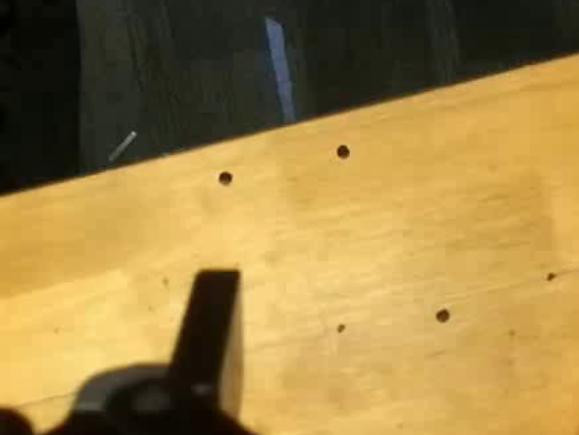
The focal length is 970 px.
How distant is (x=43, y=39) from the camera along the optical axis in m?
1.565

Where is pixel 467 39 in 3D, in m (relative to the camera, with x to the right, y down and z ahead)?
(0.288, -0.289, 1.553)

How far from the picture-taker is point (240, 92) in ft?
5.203

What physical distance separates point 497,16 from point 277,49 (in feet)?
1.179

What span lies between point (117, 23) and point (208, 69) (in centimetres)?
16.6

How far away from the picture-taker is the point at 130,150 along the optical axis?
1.621 meters

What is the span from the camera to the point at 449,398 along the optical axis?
0.679 metres

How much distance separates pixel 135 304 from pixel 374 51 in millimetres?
975

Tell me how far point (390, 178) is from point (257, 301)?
0.124m

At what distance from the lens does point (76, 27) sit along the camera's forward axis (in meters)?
1.577

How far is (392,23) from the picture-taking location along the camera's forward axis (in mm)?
1550

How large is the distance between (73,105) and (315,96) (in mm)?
396

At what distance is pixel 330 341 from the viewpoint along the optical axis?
67.5 cm

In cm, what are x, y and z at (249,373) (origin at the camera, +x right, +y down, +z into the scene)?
(-2.7, 10.8, 68.2)

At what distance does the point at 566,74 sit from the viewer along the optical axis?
0.636 m

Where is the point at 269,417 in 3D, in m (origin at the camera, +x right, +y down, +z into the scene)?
(-0.013, 0.139, 0.687)

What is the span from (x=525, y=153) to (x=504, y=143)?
0.016 meters

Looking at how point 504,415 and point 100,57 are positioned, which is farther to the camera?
point 100,57

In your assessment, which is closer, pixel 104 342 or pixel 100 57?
pixel 104 342

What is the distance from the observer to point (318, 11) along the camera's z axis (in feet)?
5.089
